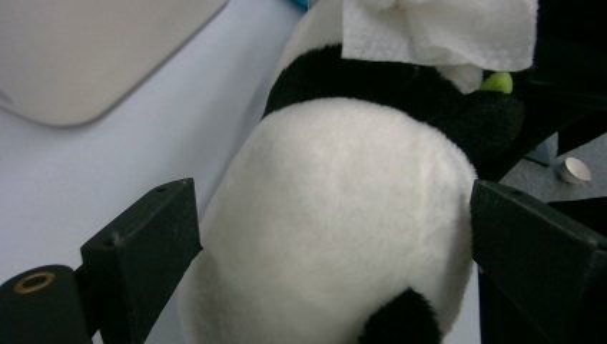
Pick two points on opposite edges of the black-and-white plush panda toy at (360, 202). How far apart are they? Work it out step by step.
Real size ≈ 9.4 cm
Edges: (233, 160), (470, 239)
Size in the image = √((470 − 233)² + (239 − 160)²) = 250 px
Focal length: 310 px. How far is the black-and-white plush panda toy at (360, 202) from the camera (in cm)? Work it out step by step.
Distance = focal length × real size ÷ size in the image = 310 × 9.4 ÷ 250 = 11.7 cm
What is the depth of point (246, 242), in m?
0.120
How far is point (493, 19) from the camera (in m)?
0.124
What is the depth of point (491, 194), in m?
0.085
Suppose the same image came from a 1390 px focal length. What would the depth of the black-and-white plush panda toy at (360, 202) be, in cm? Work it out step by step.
Distance = focal length × real size ÷ size in the image = 1390 × 9.4 ÷ 250 = 52.3 cm
